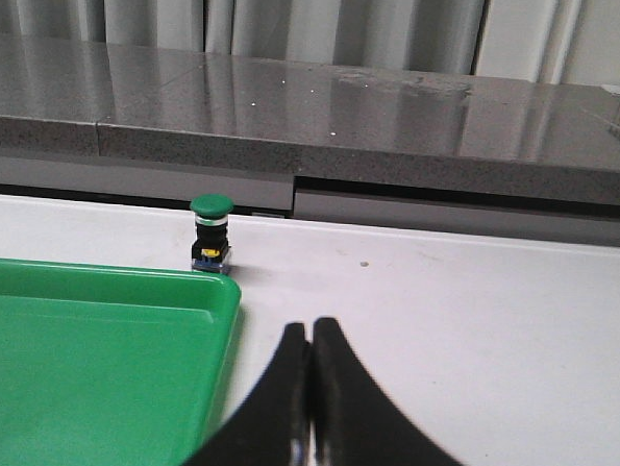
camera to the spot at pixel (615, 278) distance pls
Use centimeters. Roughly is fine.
About 55 centimeters.
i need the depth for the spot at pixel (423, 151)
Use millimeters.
About 587 millimeters.
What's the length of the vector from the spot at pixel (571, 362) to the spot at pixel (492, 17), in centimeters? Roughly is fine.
About 91 centimeters.
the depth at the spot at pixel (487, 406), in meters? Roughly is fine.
About 0.37 meters.
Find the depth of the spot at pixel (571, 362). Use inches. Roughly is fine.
About 17 inches.
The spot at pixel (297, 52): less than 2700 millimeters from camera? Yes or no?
Yes.
